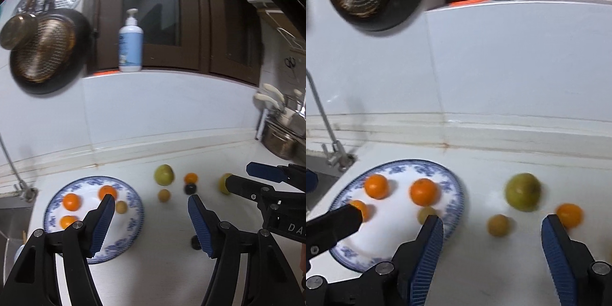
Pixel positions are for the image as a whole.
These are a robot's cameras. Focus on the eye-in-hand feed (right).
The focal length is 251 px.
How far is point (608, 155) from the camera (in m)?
0.385
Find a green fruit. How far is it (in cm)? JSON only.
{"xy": [523, 192], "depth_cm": 30.0}
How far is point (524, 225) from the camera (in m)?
0.303
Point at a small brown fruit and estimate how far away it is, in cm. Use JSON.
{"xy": [498, 225], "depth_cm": 28.2}
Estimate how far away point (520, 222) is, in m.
0.308
